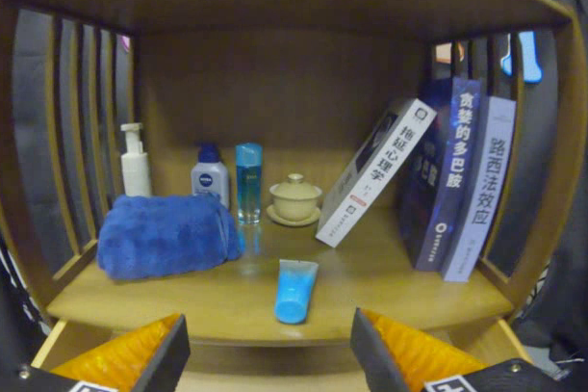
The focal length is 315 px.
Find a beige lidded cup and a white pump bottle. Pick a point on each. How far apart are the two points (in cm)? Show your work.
Beige lidded cup: at (295, 200), depth ≈ 47.1 cm
White pump bottle: at (135, 162), depth ≈ 46.2 cm
Gap across the image ≈ 26.0 cm
Depth gap = 47.1 - 46.2 = 0.9 cm
Distance = √(gap across the image² + depth gap²) = √(26.0² + 0.9²) = 26.0 cm
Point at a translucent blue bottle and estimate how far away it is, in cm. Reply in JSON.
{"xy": [248, 181], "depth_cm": 48.8}
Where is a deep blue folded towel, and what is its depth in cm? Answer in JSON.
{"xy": [169, 236], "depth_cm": 34.6}
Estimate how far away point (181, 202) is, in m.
0.423
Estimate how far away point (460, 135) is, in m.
0.297
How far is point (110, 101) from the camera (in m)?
0.414
